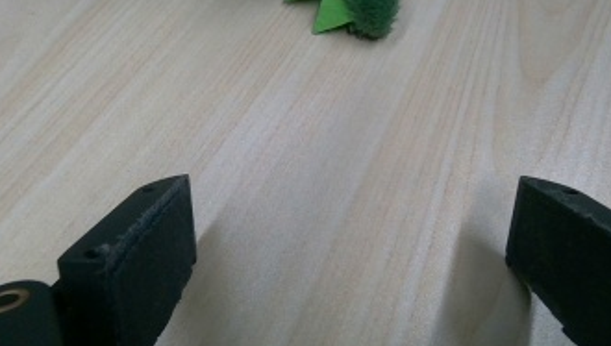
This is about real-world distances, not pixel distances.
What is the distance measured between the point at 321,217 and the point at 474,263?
42mm

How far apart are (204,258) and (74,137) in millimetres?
57

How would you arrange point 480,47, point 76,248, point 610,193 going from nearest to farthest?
point 76,248 → point 610,193 → point 480,47

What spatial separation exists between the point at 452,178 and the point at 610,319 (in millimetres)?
55

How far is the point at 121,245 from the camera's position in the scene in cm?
6.3

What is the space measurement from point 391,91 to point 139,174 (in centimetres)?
8.1

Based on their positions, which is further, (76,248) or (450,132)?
(450,132)

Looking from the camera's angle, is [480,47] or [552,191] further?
[480,47]

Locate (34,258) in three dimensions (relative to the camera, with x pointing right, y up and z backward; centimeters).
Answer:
(-7.0, -2.2, -10.5)

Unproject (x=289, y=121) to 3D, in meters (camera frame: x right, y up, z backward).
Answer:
(-0.005, 0.016, -0.124)

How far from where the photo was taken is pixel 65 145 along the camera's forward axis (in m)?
0.121

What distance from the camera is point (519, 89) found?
128mm

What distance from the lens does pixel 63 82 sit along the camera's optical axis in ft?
0.436

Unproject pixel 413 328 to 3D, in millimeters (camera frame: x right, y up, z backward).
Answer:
(26, -37, -96)

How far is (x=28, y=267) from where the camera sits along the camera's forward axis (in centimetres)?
10.4

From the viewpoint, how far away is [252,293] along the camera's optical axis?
0.100 meters

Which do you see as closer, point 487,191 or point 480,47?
point 487,191

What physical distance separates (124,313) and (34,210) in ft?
0.225

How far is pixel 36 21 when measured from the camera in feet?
0.482

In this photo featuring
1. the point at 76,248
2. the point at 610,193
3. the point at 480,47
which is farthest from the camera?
the point at 480,47

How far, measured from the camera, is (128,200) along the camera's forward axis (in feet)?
0.248

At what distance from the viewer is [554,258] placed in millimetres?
77

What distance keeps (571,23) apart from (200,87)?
13.3cm
